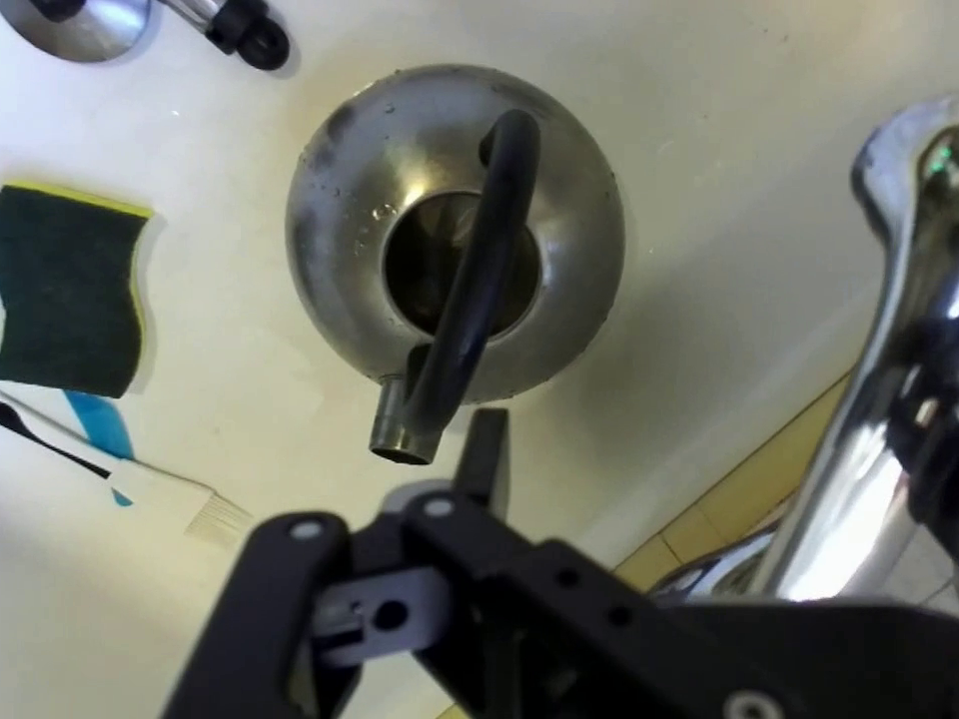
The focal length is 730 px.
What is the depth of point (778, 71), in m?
0.46
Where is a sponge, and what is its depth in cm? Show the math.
Location: (61, 233)
Edge pixels: (57, 386), (70, 191)
Apparent span = √((70 - 57)² + (386 - 191)²) = 195 px
Real span ≈ 11.5 cm
Depth = focal length · real span / apparent span = 730 · 11.5 / 195 = 43.1 cm
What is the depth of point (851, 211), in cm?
48.5
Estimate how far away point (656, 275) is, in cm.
49.1
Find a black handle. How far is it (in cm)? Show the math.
Location: (443, 360)
Edge pixels: (422, 432), (527, 112)
Apparent span = √((527 - 422)² + (432 - 112)²) = 337 px
Real span ≈ 13.0 cm
Depth = focal length · real span / apparent span = 730 · 13.0 / 337 = 28.2 cm
